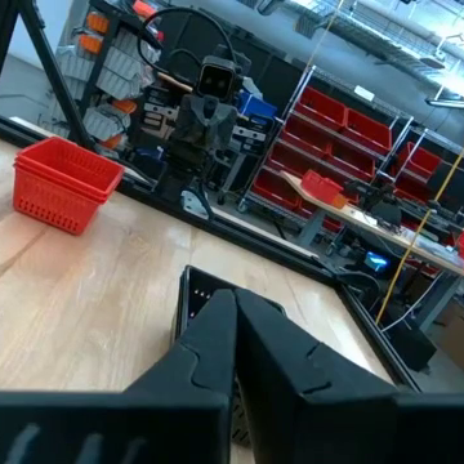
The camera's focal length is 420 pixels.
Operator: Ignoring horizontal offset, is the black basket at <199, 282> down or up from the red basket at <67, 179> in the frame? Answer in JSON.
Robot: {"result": "down"}
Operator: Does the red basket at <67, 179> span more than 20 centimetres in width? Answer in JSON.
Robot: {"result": false}
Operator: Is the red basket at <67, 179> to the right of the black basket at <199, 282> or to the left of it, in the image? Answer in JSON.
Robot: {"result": "left"}
